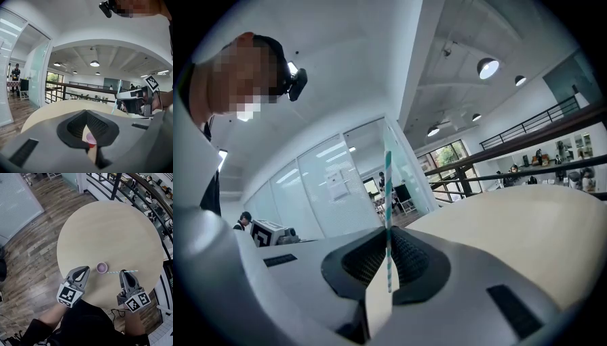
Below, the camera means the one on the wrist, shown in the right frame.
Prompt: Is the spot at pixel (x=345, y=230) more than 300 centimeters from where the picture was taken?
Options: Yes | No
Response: No

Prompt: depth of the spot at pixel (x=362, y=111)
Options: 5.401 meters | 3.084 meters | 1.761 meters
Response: 1.761 meters

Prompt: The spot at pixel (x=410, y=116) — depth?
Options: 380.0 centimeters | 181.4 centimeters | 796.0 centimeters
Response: 380.0 centimeters

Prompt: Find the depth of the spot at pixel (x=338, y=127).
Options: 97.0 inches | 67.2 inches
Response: 67.2 inches

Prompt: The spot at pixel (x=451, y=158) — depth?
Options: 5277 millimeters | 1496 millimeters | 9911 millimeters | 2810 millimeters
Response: 5277 millimeters

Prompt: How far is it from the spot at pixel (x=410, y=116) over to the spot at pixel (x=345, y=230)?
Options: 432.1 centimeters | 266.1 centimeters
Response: 432.1 centimeters

